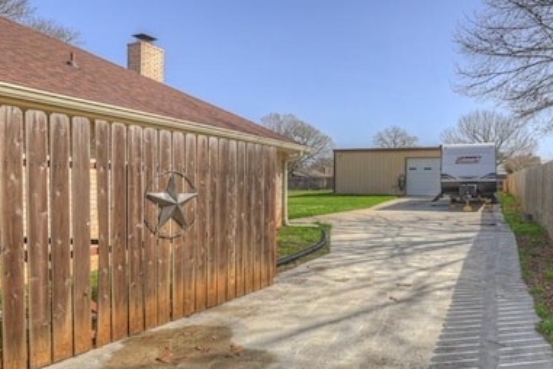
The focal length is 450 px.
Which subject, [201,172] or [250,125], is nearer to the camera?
[201,172]

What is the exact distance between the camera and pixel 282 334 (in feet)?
14.0

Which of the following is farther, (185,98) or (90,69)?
(185,98)

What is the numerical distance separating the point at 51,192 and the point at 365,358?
2744mm

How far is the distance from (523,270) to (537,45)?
16.8 feet

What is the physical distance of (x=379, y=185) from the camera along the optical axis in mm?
34490

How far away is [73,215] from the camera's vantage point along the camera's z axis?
12.8ft

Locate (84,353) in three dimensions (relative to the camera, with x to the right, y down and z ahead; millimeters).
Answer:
(-1514, 1368, 3927)

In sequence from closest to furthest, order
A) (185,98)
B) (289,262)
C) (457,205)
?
(289,262)
(185,98)
(457,205)

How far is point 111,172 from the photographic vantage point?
13.6 ft

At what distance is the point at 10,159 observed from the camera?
11.3 feet

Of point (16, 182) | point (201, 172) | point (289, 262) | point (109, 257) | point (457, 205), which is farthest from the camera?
point (457, 205)

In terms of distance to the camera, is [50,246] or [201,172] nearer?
[50,246]

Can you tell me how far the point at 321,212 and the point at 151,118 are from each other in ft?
38.9

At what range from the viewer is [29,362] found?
11.8 ft

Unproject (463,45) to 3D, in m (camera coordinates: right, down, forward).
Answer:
(4.29, -3.17, 9.91)

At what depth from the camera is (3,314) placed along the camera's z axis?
3.46 metres

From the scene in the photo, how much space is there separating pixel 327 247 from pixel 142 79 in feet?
20.1

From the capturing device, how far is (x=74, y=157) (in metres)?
3.88

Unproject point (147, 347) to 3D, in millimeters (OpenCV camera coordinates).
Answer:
(-1063, 1382, 4030)

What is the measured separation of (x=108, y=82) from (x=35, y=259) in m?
5.81

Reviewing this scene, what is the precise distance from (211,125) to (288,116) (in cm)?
4857

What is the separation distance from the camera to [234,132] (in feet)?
30.2
